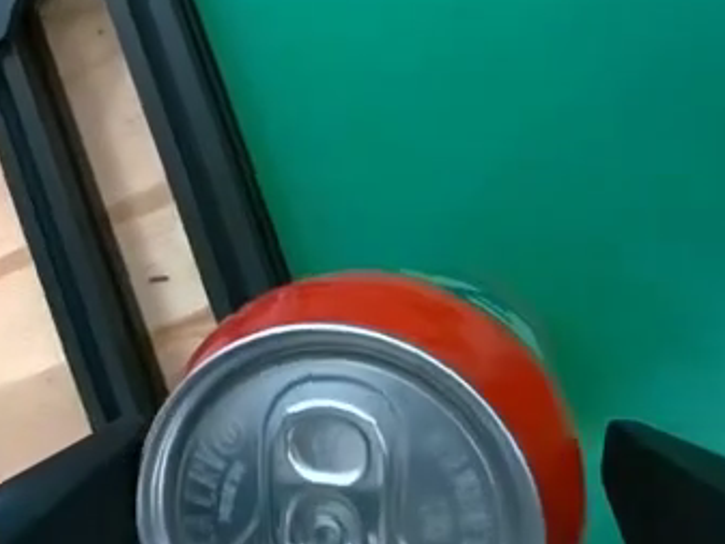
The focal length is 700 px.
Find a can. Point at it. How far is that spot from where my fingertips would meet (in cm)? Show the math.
Where the fingertips would meet: at (382, 448), depth ≈ 11.0 cm
Can: at (362, 512), depth ≈ 8.3 cm
Forward = object depth - fingertip depth = 8.3 - 11.0 = -2.7 cm
Right of the fingertips ≈ -0.5 cm
Down from the fingertips ≈ 0.3 cm
Straight-line distance = sqrt(forward^2 + right^2 + down^2) = sqrt((-2.7)^2 + (-0.5)^2 + 0.3^2) = 2.8 cm
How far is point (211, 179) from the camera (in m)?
0.200
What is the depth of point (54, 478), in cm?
8.1
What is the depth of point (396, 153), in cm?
19.9
